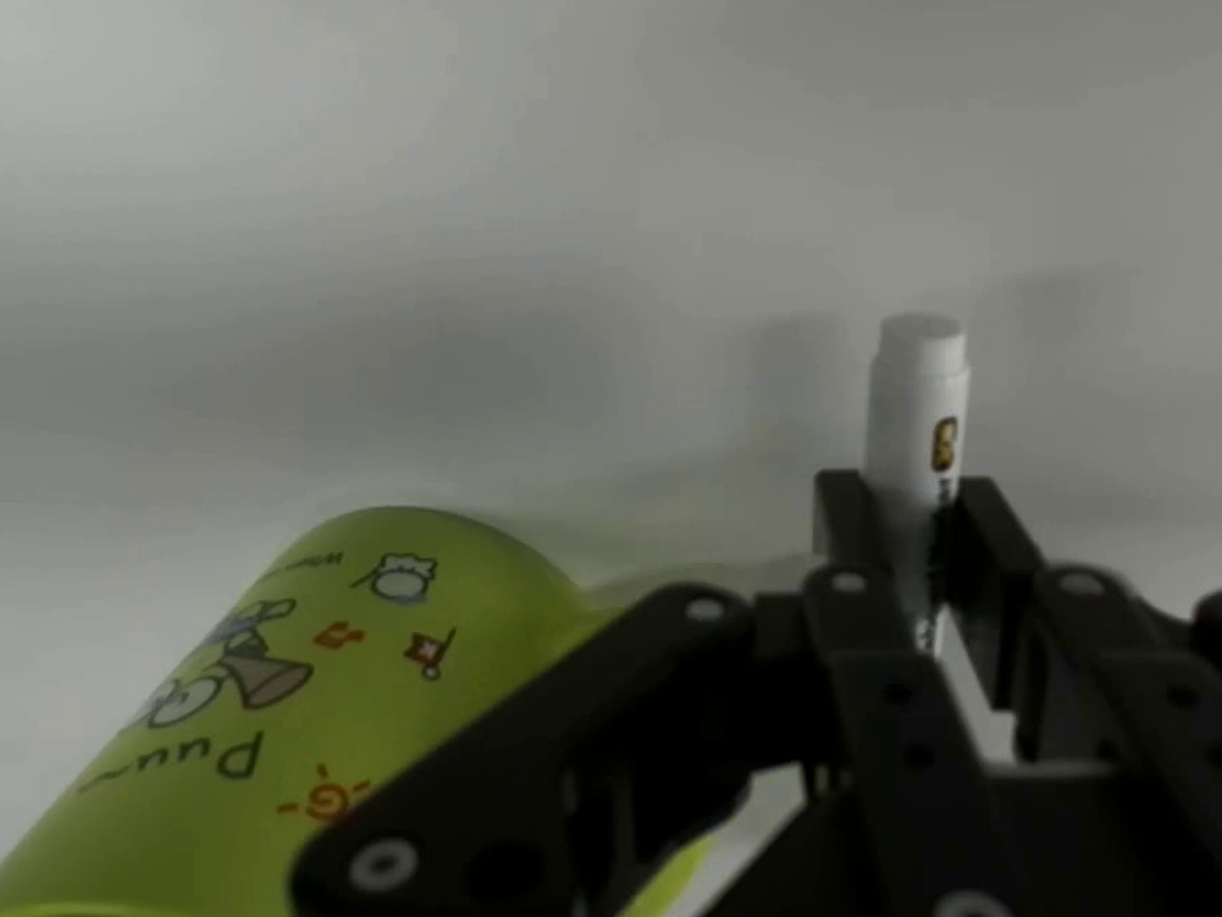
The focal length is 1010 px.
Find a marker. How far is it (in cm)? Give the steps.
Position in the image: (911, 465)
Opposite edges: (864, 478), (957, 486)
Apparent size = √((957 − 864)² + (486 − 478)²) = 93 px
Actual size ≈ 1.5 cm
Depth = focal length × actual size / apparent size = 1010 × 1.5 / 93 = 16.3 cm
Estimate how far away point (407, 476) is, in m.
0.211
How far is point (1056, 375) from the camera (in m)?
0.184
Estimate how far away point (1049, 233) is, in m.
0.172
